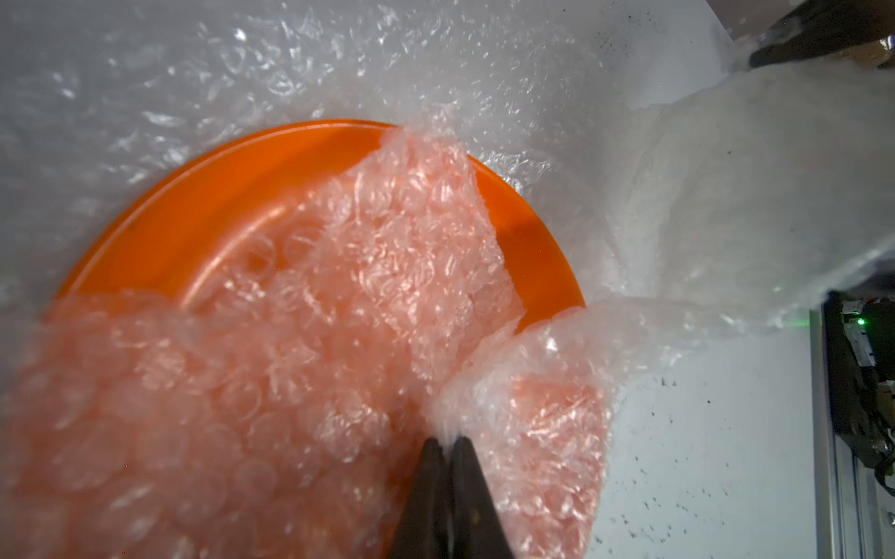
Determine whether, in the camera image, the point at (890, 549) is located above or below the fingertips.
The point at (890, 549) appears below the fingertips in the camera image.
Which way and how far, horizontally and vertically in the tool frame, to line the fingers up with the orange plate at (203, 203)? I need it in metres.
It's 0.071 metres left and 0.064 metres up in the gripper's frame.
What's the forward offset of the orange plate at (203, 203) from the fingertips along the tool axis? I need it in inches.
1.1 inches or so.
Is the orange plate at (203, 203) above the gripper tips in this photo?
Yes.
